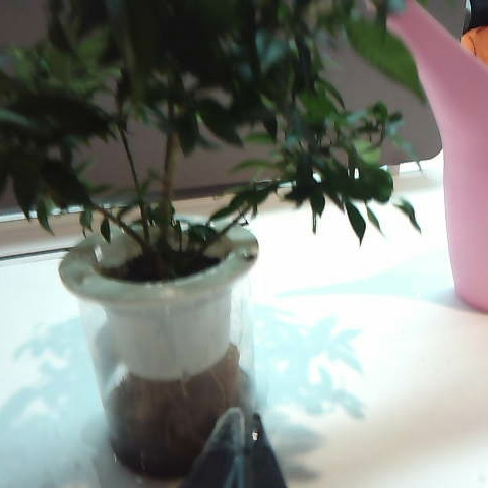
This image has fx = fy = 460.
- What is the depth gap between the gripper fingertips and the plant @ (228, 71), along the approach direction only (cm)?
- 10.8 centimetres.
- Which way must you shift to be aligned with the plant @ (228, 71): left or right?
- Left.
